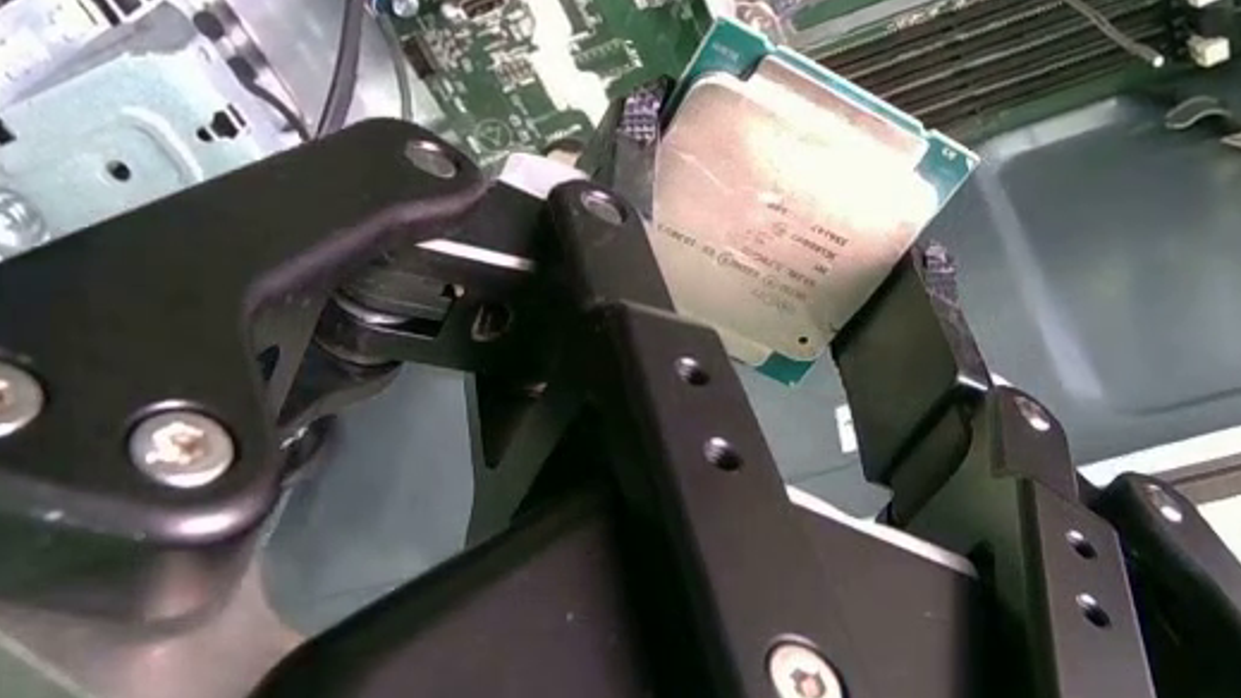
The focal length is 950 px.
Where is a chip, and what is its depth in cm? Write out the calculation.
Position in the image: (807, 206)
Endpoints: (659, 142), (887, 273)
Apparent span = √((887 - 659)² + (273 - 142)²) = 263 px
True span ≈ 4.3 cm
Depth = focal length × true span / apparent span = 950 × 4.3 / 263 = 15.5 cm
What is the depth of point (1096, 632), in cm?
8.5
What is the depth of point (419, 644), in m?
0.060
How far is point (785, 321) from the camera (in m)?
0.159
